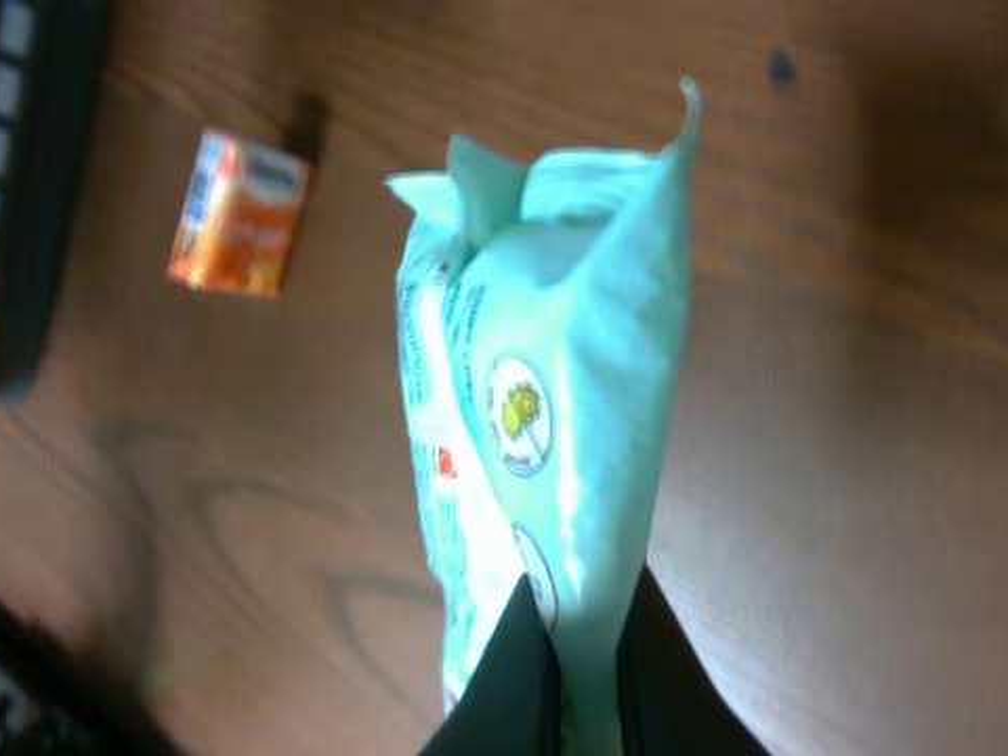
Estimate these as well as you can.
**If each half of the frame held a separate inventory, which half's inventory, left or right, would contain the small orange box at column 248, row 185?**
left

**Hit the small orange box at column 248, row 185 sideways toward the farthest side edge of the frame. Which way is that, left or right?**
right

